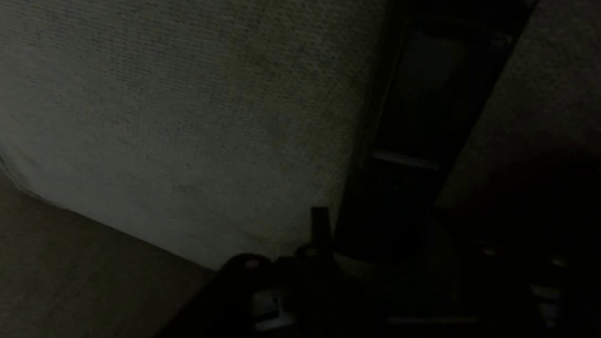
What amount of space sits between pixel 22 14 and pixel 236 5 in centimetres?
13.1

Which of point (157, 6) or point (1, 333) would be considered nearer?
point (157, 6)

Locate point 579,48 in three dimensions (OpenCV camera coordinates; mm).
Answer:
(110, -47, 154)

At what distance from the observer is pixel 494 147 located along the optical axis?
19.7 centimetres

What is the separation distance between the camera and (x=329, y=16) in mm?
170

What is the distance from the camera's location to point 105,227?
1.528ft

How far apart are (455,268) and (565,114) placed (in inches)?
3.88

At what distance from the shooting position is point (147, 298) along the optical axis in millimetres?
445

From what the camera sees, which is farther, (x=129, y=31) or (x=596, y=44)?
(x=129, y=31)

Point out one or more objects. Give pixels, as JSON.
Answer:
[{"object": "remote", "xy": [418, 118]}]

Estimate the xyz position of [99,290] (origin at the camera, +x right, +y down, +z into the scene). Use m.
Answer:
(-0.222, 0.135, 0.435)

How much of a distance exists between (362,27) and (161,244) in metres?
0.35

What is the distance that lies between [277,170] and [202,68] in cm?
8.0

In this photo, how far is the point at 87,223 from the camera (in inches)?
18.20

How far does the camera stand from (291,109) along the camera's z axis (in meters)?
0.21

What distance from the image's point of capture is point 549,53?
15.9 centimetres

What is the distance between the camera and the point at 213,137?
248mm

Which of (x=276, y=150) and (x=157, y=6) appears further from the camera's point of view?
(x=276, y=150)
